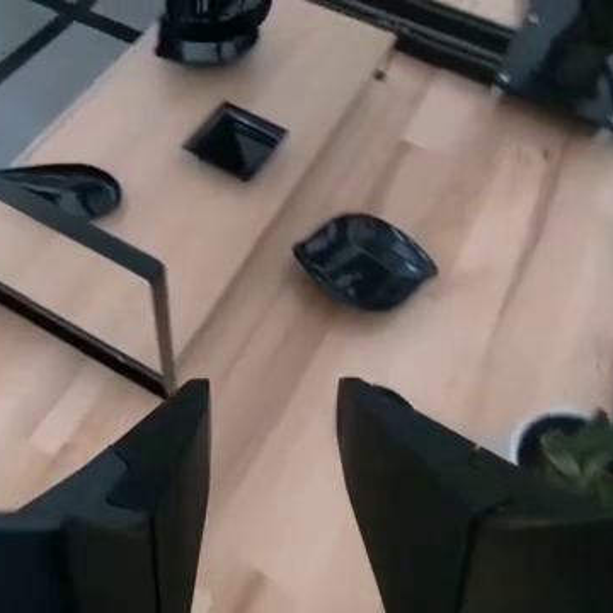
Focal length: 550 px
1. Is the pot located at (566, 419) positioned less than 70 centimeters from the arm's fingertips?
yep
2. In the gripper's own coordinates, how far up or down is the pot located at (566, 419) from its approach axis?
down by 11.3 centimeters
